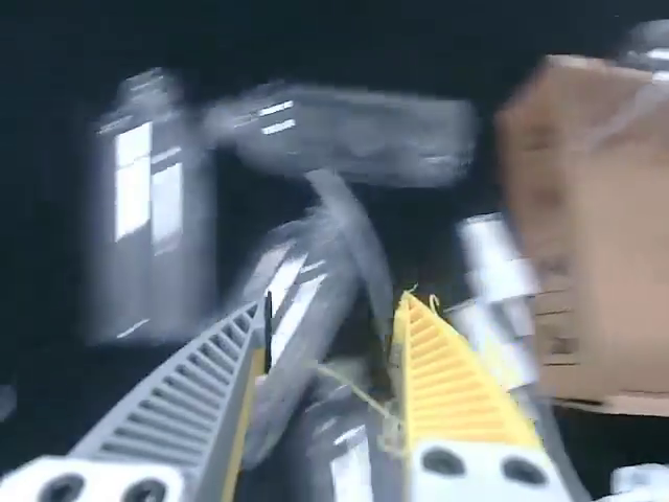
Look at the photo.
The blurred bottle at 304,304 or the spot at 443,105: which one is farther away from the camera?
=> I think the spot at 443,105.
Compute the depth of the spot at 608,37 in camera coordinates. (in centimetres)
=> Somewhere near 30.2 cm.
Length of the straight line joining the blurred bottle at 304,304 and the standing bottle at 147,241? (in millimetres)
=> Approximately 74 mm.
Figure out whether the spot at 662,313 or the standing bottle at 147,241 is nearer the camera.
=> Pretty sure it's the standing bottle at 147,241.
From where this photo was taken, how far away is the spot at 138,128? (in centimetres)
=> That's 22.0 cm.
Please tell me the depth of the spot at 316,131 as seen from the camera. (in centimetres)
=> It's about 23.2 cm away.
